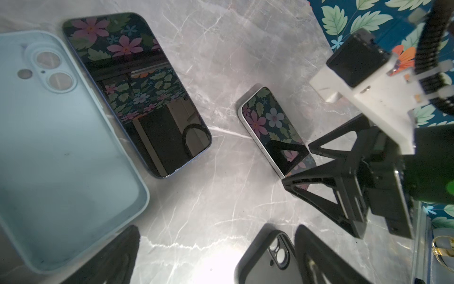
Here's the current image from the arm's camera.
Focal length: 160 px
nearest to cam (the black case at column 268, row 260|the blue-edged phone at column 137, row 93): blue-edged phone
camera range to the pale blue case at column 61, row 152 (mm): 118
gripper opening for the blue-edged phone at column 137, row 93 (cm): 7.2
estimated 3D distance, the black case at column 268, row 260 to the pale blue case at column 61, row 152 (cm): 22.0
